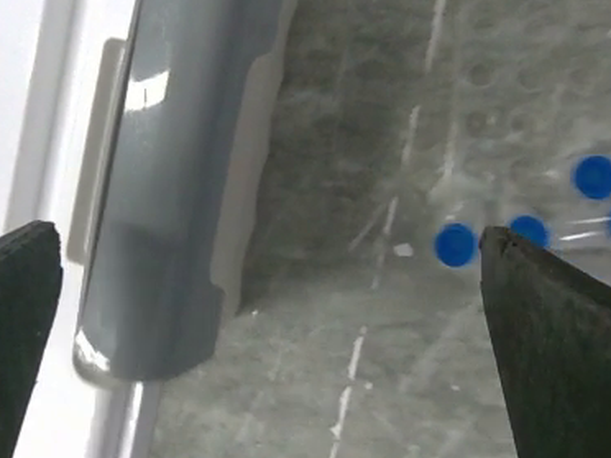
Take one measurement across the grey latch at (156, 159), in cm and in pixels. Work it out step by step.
Real size ~ 2.7 cm
Endpoints: (113, 151), (226, 172)
Apparent size = sqrt((226 - 113)**2 + (172 - 151)**2) = 115 px
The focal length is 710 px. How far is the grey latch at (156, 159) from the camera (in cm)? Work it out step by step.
Distance from the camera = focal length * real size / apparent size = 710 * 2.7 / 115 = 16.7 cm
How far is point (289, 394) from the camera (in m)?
0.317
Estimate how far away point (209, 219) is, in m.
0.174
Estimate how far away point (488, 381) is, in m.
0.294
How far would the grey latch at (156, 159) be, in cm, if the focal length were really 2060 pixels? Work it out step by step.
Distance from the camera = focal length * real size / apparent size = 2060 * 2.7 / 115 = 48.4 cm
